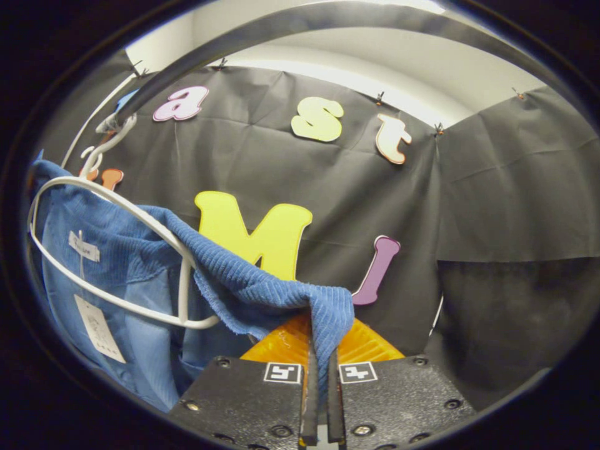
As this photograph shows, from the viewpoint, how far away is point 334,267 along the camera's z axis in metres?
0.59

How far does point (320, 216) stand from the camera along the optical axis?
59.1cm

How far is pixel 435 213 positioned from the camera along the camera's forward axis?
2.393 feet

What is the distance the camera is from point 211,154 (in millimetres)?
539

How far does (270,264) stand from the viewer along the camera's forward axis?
54.5cm

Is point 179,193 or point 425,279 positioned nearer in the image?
point 179,193

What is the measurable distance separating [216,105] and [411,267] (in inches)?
39.73

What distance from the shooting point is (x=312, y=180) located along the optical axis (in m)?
0.60

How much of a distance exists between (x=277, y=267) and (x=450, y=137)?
1052 millimetres

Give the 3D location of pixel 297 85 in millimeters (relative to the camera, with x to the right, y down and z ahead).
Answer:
(-29, -659, 650)

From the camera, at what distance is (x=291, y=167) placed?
591 millimetres

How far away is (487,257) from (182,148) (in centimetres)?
109.6

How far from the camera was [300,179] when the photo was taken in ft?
1.95

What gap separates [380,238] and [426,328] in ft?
1.86

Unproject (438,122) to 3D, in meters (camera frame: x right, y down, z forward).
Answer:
(0.810, -0.719, 0.848)

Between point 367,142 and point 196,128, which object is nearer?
point 196,128

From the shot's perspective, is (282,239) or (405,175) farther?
(405,175)
